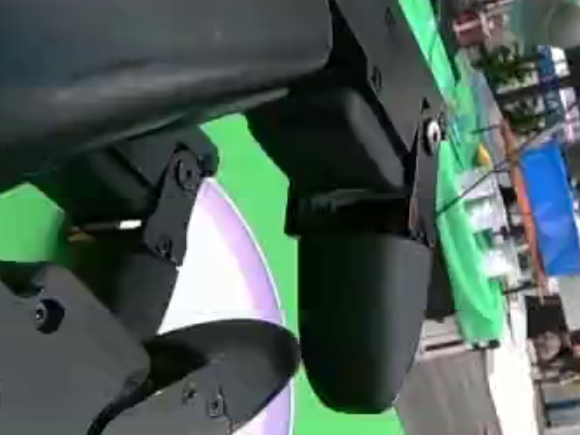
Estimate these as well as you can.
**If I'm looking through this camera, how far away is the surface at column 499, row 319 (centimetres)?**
Approximately 119.8 cm

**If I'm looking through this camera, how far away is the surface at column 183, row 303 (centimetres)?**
Approximately 37.9 cm

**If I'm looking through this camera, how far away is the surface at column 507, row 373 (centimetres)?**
Approximately 149.1 cm

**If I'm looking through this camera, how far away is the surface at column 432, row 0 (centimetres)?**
Approximately 126.5 cm

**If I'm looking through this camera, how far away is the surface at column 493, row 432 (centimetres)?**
Approximately 132.6 cm

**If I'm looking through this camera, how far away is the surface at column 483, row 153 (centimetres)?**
Approximately 145.5 cm

